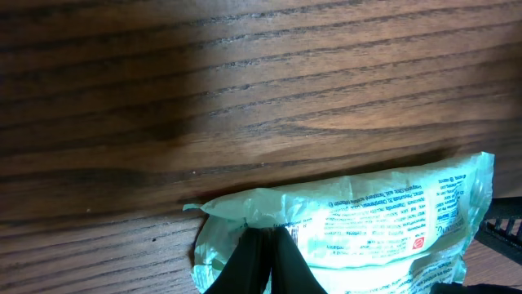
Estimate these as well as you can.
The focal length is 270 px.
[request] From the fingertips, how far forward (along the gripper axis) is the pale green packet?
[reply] 0.8 cm
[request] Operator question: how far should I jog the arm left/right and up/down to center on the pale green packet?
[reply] right: 4.8 cm / up: 0.0 cm
